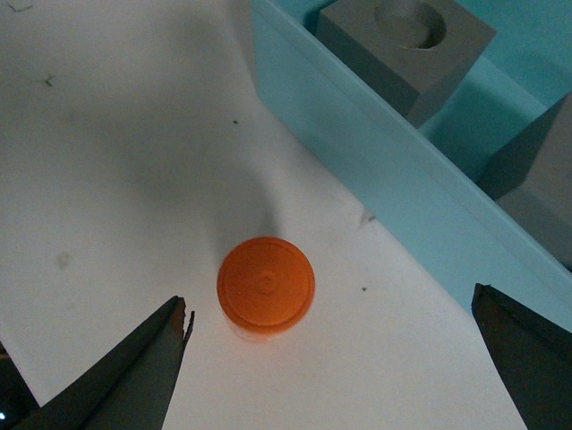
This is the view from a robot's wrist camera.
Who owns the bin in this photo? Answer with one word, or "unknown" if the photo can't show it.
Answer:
Unknown
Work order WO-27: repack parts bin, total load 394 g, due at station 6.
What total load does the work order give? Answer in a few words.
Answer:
394 g
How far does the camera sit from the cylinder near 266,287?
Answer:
16.3 cm
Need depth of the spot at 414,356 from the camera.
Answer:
23.5 cm
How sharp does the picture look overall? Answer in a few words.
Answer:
A little soft and grainy
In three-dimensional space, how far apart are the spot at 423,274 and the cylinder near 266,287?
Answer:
14.6 cm
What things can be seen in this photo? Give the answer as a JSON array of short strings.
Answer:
["orange-topped round object", "light blue bin", "grey blocks", "white table surface", "black gripper fingers"]
